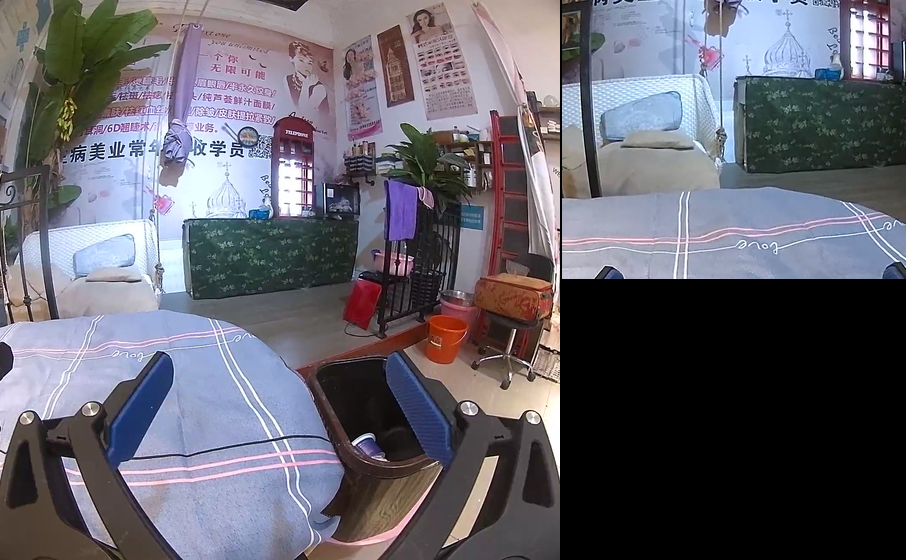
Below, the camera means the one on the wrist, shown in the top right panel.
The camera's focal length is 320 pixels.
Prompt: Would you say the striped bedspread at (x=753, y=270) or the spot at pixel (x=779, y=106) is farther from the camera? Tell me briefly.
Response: The spot at pixel (x=779, y=106), I'd say.

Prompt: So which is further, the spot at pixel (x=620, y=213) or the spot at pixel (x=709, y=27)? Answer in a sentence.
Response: It's the spot at pixel (x=709, y=27).

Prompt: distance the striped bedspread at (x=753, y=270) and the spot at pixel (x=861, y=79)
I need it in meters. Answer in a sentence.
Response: They're about 2.67 meters apart.

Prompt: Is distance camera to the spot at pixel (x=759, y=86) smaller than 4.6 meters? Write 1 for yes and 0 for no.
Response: 1

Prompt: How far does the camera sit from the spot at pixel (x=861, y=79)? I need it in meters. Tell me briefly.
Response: 2.71 meters or so.

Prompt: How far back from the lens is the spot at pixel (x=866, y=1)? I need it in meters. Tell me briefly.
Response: Somewhere near 2.70 meters.

